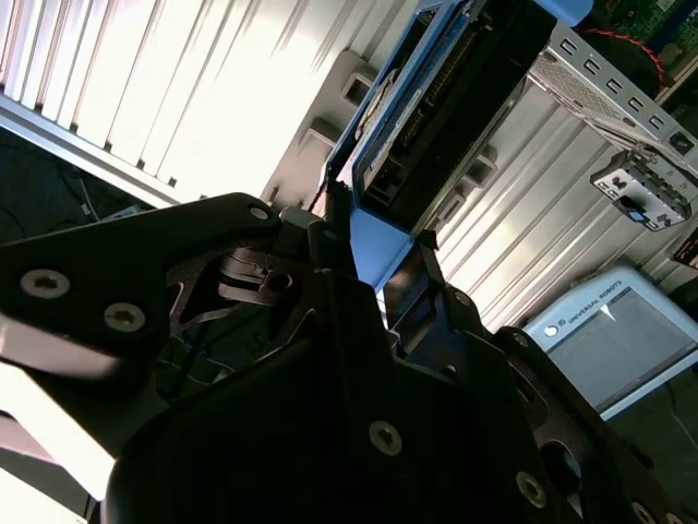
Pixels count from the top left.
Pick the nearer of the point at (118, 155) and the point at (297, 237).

point at (297, 237)

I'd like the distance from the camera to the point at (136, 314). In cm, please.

6.8

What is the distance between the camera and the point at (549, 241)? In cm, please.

54.2

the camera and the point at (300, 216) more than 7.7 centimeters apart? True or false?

True.

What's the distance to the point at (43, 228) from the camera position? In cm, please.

145.1

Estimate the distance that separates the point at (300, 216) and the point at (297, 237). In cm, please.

1.3

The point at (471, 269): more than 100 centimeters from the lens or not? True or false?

False.

